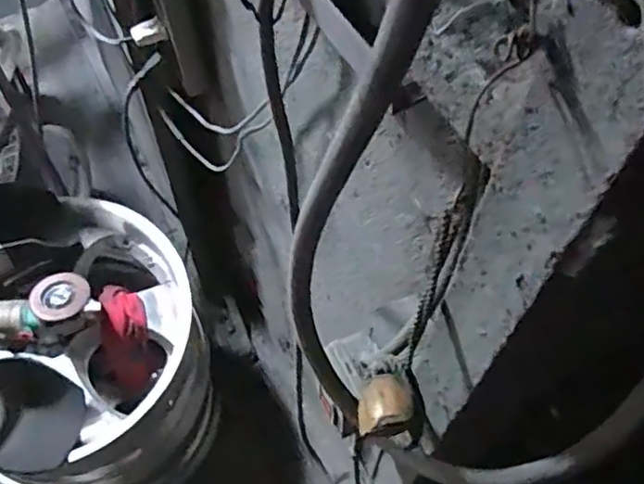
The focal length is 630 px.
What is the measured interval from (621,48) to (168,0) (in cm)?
67.7

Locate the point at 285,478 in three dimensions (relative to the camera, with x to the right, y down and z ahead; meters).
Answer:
(-0.074, 0.468, 1.202)

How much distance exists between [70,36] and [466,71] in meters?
1.89

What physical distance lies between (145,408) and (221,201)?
16.06 inches

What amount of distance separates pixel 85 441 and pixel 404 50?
2.794 ft

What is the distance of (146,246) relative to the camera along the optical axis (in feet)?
3.69

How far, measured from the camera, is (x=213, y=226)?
1.21m

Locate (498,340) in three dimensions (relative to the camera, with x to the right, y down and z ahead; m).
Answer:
(0.091, 0.053, 0.334)

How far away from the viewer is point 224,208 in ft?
3.85

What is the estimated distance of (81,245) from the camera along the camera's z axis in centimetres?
104.9

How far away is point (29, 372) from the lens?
109.6 centimetres

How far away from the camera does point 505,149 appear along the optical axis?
0.850ft

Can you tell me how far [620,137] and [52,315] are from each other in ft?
2.91

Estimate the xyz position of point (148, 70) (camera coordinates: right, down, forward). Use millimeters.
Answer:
(-234, -224, 853)

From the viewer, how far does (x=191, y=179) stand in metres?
1.10

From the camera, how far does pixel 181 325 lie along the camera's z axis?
1069mm

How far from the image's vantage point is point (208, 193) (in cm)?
113.8

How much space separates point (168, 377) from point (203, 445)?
34.8cm

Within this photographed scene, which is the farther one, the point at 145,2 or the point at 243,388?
the point at 243,388
